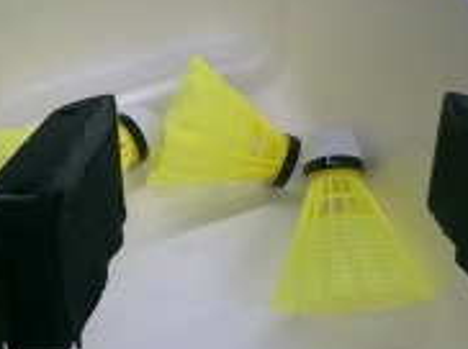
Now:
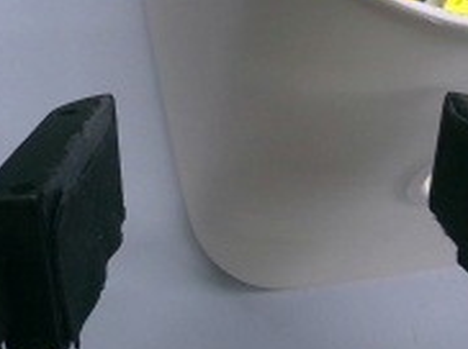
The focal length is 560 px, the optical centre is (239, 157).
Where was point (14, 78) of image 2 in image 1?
out of view
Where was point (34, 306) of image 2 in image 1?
on the gripper
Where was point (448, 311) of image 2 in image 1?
out of view
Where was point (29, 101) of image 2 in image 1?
out of view
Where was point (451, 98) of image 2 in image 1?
on the gripper
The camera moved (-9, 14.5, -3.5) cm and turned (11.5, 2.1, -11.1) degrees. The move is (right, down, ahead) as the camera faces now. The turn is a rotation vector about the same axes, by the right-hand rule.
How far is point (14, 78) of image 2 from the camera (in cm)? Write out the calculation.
Same point in image 1: out of view, so can't triangulate
Depth by eye ≈ 24.9 cm
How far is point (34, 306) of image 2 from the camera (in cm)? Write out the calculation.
Same point in image 1: it moves with the camera, so can't triangulate
Depth by eye ≈ 7.6 cm
